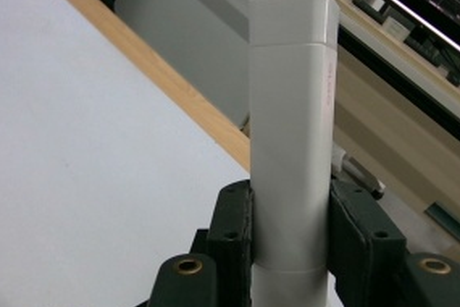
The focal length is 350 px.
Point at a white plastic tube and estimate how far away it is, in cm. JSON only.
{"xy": [292, 18], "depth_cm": 7.3}
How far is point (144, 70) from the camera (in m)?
0.49
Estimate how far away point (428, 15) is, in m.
1.48
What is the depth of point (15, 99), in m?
0.30
